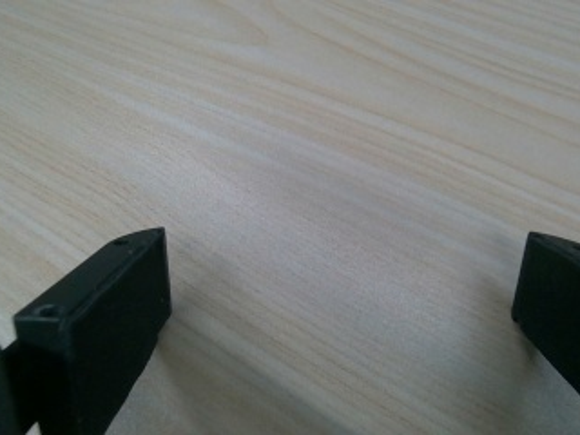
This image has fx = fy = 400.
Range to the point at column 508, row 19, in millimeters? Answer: 151 mm or so.
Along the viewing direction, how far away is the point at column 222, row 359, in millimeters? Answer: 96 mm from the camera.
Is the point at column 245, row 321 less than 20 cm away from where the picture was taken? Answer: yep
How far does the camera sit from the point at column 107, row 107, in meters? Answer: Around 0.134 m.
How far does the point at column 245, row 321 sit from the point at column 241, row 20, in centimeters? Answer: Approximately 11.7 cm.
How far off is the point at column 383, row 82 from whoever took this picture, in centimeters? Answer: Roughly 13.7 cm from the viewpoint.
